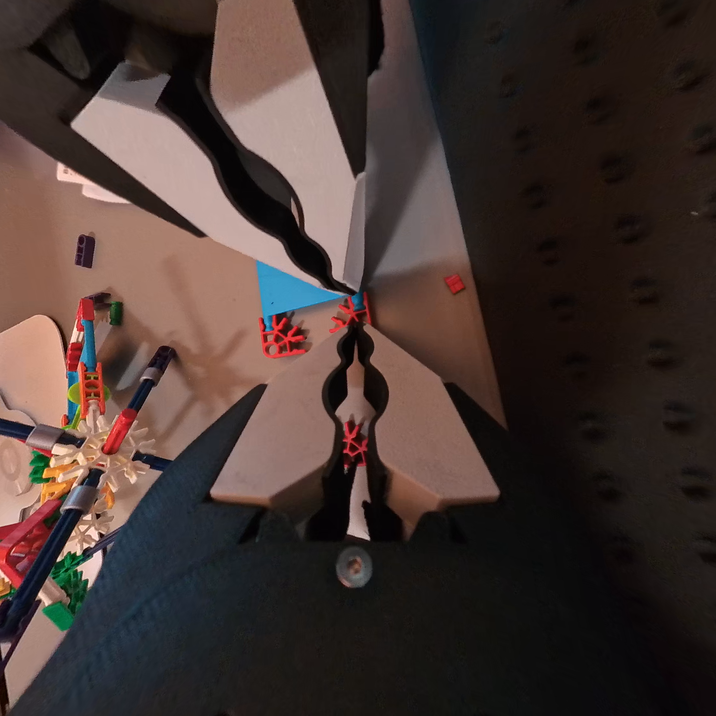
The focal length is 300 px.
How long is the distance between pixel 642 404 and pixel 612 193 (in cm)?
7.3

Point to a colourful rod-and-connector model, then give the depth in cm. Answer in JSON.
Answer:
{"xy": [97, 445], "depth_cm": 14.2}

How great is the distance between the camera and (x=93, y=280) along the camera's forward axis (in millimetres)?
230

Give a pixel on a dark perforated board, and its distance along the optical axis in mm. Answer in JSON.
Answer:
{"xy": [581, 310], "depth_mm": 108}

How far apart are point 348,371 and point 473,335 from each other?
0.212 feet

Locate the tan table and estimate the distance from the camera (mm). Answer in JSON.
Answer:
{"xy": [186, 294], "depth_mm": 199}

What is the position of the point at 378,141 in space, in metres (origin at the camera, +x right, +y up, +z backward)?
(0.010, 0.109, -0.151)

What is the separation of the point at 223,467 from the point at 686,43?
0.611 ft

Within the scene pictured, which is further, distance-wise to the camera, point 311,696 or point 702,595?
point 702,595

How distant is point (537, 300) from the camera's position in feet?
0.374

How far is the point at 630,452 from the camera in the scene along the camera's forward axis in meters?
0.105

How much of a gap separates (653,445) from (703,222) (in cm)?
7.4

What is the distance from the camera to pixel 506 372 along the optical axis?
12.7 centimetres

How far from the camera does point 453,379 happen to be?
0.143 metres

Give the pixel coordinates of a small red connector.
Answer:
(350, 314)

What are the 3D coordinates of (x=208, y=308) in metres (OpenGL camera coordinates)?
(-0.096, 0.032, -0.193)

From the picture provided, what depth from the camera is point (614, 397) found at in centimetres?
10.6

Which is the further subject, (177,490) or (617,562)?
(617,562)

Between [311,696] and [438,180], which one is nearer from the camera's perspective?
[311,696]

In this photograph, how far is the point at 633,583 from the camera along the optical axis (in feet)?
0.346

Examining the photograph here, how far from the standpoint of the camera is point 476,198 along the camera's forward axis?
4.94 inches
